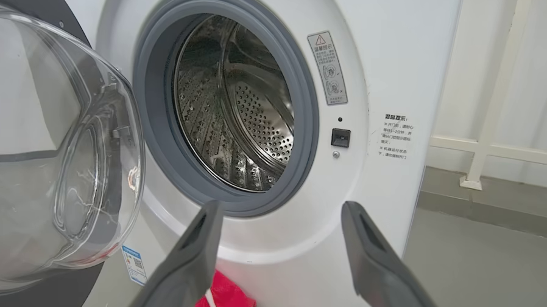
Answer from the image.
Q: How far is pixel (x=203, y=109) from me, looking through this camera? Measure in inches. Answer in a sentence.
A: Pixel (x=203, y=109) sits 32.3 inches from the camera.
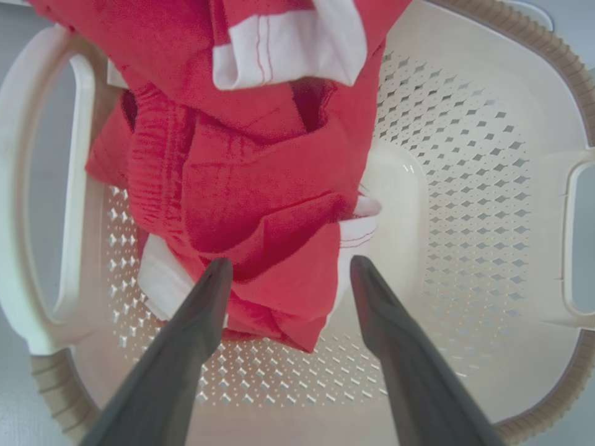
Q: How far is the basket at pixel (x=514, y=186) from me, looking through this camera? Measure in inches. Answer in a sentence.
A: The basket at pixel (x=514, y=186) sits 8.3 inches from the camera.
